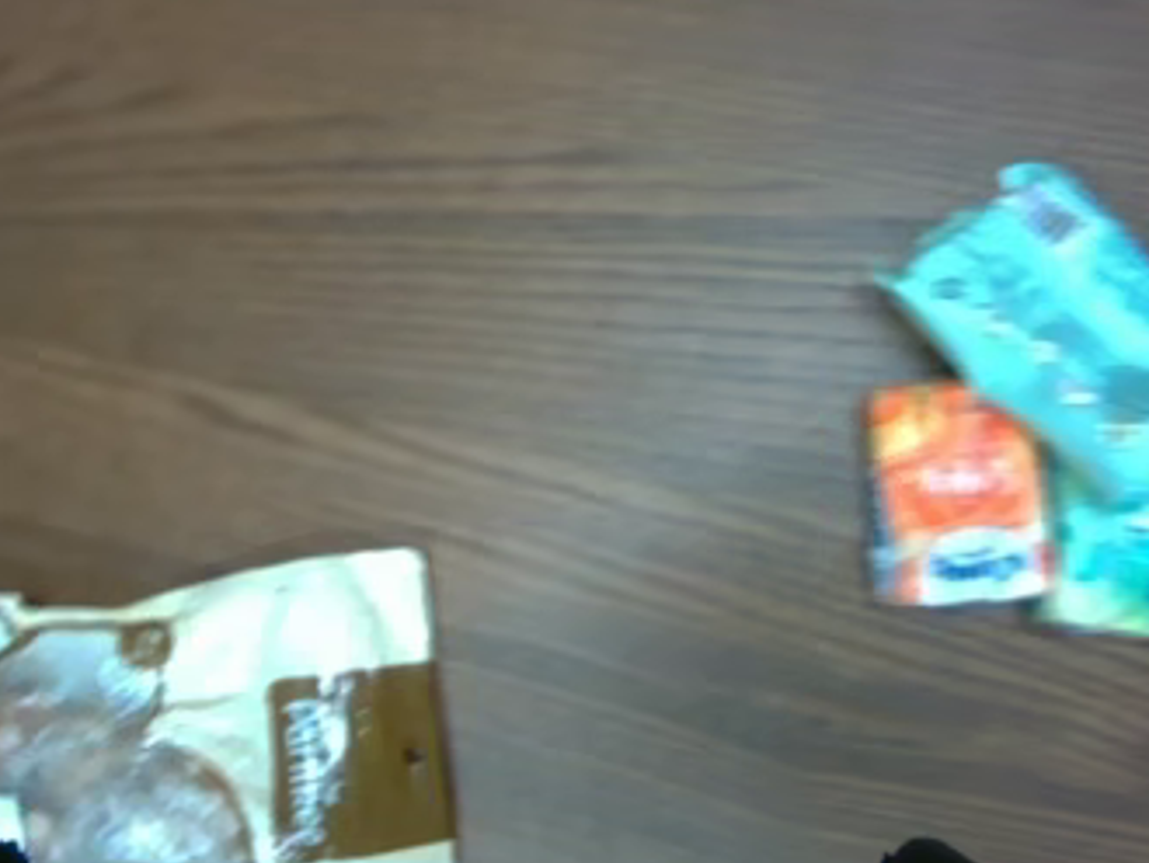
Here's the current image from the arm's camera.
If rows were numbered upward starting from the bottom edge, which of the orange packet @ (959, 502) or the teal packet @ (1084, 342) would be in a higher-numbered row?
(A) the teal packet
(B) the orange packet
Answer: (A) the teal packet
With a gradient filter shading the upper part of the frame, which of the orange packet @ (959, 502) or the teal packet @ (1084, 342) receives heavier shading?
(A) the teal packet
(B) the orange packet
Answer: (A) the teal packet
